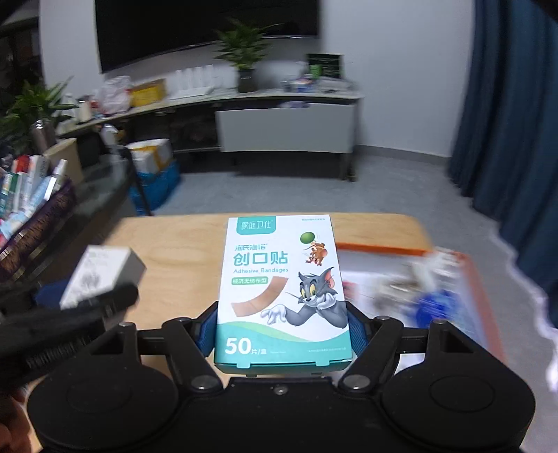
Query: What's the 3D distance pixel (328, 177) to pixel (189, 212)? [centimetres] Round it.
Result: ~72 cm
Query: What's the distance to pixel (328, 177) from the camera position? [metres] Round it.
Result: ~1.32 m
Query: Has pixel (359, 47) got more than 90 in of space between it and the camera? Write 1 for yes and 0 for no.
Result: 0
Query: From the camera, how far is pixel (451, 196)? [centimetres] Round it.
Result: ~122 cm
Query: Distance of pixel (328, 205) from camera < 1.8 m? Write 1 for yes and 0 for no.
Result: 1
